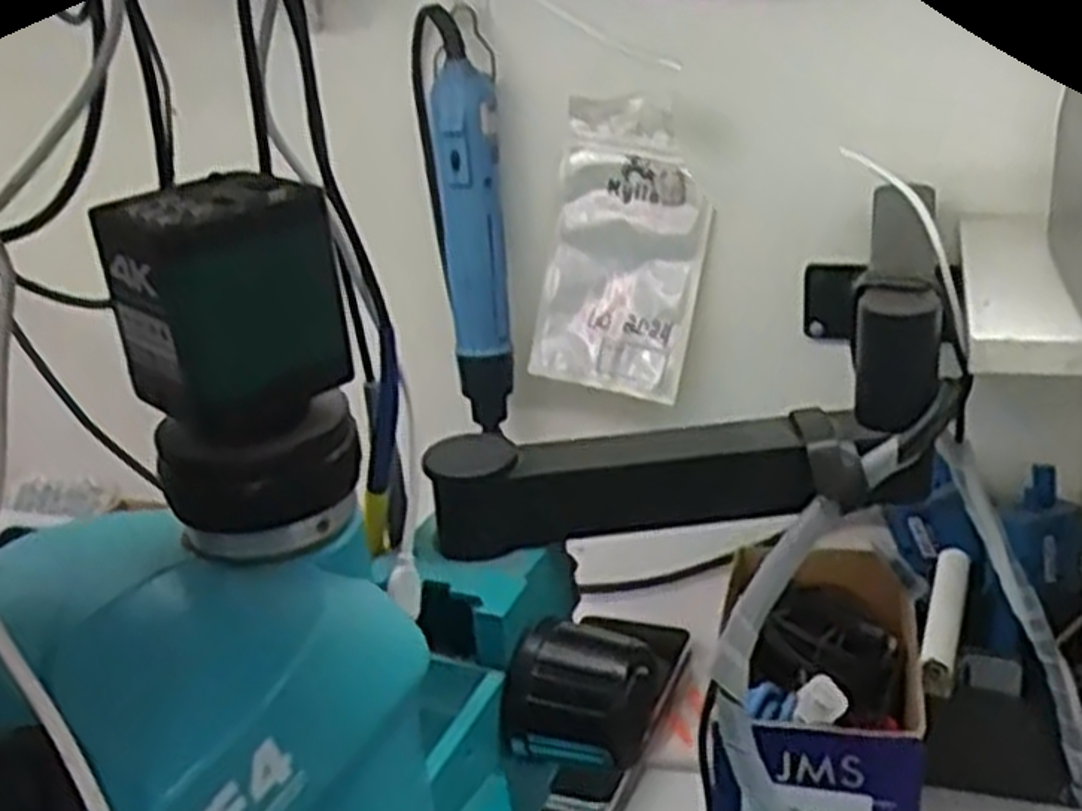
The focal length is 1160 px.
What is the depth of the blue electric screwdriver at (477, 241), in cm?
66.6
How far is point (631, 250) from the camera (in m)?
0.66
